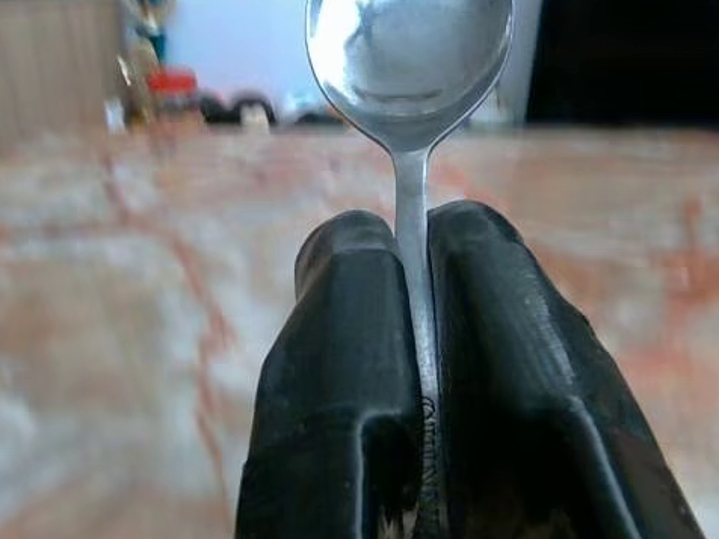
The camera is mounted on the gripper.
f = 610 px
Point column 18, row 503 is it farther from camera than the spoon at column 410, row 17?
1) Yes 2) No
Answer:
1) Yes
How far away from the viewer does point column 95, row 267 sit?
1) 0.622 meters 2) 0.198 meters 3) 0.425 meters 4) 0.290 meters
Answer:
3) 0.425 meters
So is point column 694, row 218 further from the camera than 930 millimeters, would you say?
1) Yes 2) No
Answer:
2) No
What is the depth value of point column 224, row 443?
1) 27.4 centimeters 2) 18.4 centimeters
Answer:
1) 27.4 centimeters
